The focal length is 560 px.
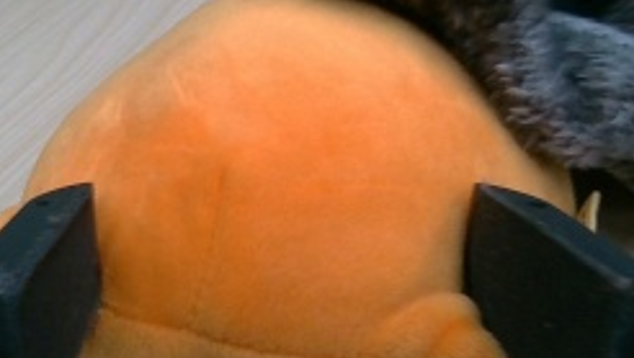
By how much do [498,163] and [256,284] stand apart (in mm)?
48

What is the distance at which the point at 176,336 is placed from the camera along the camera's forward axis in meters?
0.08

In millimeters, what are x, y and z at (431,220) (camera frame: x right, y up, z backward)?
(18, -7, -92)

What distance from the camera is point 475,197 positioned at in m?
0.10

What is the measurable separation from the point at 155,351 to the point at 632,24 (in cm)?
12.2

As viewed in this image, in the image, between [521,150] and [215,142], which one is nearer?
[215,142]

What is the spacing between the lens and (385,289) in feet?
0.28

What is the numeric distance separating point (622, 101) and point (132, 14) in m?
0.29

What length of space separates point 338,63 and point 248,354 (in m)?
0.05

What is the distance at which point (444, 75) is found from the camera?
4.05 inches

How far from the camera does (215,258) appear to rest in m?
0.08

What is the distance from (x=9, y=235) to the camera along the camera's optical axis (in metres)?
0.07

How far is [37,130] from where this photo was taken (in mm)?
261

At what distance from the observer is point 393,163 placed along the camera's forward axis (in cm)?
9.1

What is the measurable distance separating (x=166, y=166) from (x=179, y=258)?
0.049ft

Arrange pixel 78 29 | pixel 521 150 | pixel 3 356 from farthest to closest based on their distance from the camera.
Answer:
pixel 78 29 > pixel 521 150 > pixel 3 356

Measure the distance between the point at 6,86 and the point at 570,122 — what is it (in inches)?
11.17

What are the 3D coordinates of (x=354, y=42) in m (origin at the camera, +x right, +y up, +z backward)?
(0.006, 0.023, -0.097)

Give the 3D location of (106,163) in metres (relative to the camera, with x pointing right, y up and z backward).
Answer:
(-0.036, 0.003, -0.091)

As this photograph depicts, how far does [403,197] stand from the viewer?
3.55 inches

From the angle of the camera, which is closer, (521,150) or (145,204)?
(145,204)

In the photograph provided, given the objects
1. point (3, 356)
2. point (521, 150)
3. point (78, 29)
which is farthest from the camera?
point (78, 29)
